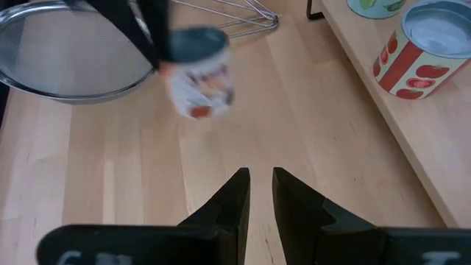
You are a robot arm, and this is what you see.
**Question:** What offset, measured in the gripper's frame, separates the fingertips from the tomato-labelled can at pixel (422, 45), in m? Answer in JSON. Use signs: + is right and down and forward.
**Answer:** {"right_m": 0.138, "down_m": -0.059, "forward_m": 0.106}

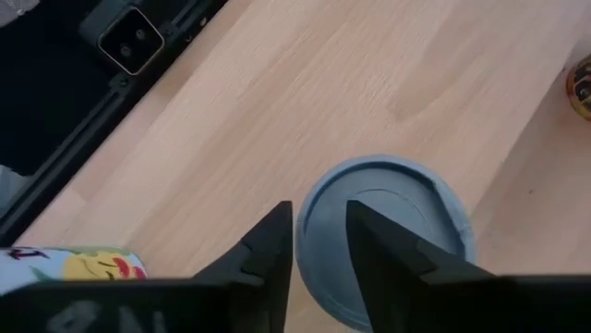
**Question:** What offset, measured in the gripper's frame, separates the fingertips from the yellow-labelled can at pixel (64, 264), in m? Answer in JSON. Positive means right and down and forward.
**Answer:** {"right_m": -0.114, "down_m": 0.032, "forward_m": 0.013}

